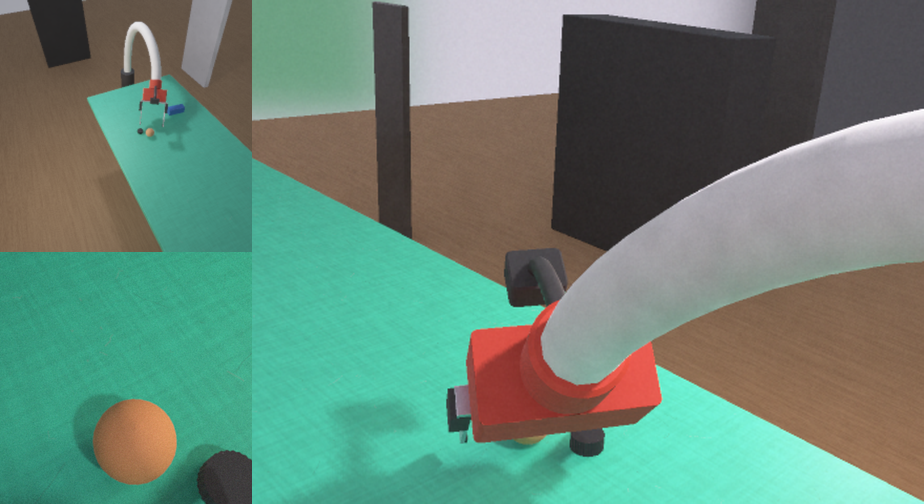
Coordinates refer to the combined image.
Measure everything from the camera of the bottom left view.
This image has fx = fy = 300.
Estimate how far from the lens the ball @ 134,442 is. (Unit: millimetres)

123

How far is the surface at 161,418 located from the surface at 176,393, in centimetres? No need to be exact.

5

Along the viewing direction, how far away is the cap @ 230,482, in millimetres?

141

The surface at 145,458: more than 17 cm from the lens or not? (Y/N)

N

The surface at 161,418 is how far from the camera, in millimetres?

132

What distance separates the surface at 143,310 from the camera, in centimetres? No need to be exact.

21

